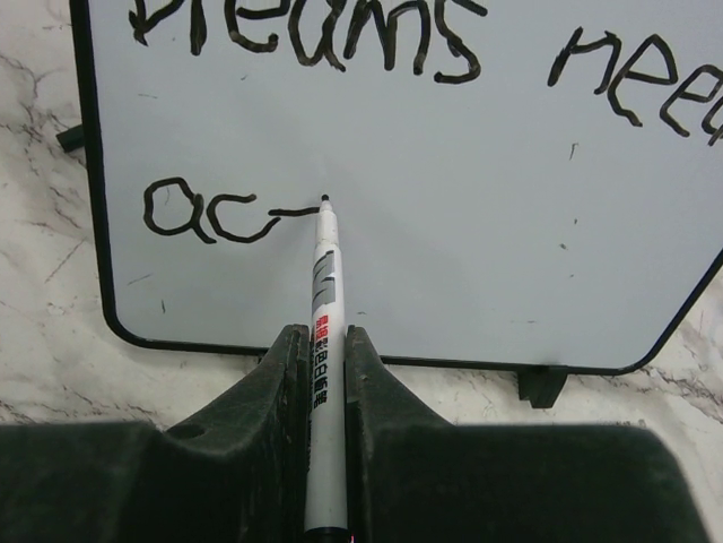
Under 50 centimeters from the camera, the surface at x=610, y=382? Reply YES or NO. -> YES
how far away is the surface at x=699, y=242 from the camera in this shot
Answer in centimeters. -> The depth is 23.4 centimeters.
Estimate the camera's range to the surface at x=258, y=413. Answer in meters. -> Close to 0.081 meters.
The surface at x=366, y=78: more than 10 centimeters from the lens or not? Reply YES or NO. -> YES
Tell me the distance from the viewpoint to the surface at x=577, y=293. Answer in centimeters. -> That's 24.1 centimeters.
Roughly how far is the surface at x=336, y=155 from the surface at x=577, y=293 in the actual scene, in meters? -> About 0.139 meters.
